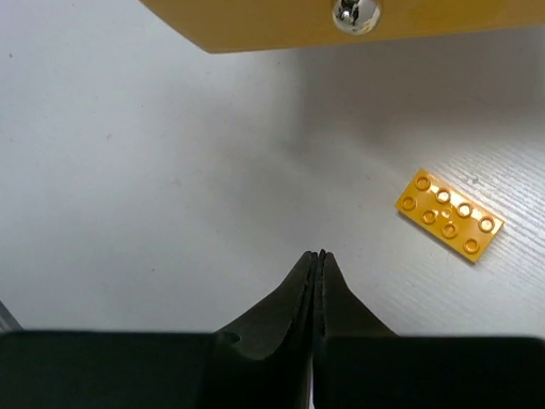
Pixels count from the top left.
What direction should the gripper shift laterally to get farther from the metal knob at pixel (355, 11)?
Left.
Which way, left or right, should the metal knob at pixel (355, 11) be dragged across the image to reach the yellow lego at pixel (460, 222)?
Right.
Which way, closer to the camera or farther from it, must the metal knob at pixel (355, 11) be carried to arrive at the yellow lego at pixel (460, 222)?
Farther.
